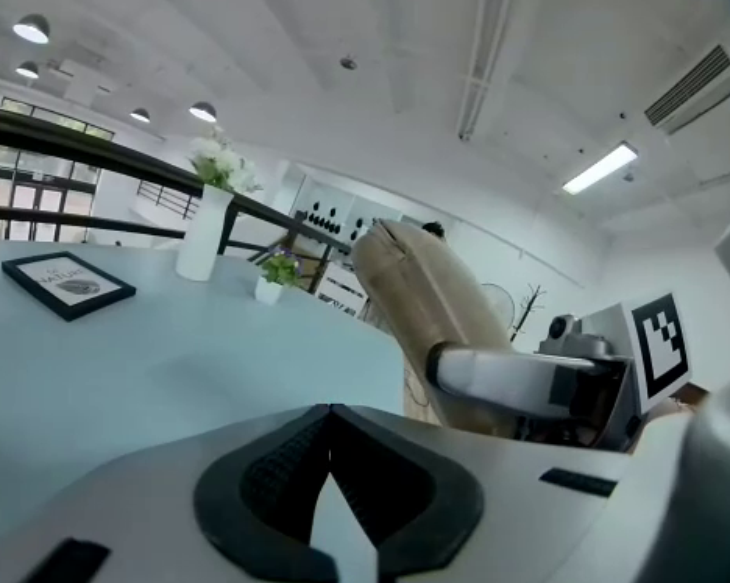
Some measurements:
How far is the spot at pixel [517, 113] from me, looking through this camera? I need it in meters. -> 2.315 m
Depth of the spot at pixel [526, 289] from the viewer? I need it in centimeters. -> 339.6 cm
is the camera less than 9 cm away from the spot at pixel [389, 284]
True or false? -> false
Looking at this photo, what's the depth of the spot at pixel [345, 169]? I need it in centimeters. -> 366.3 cm
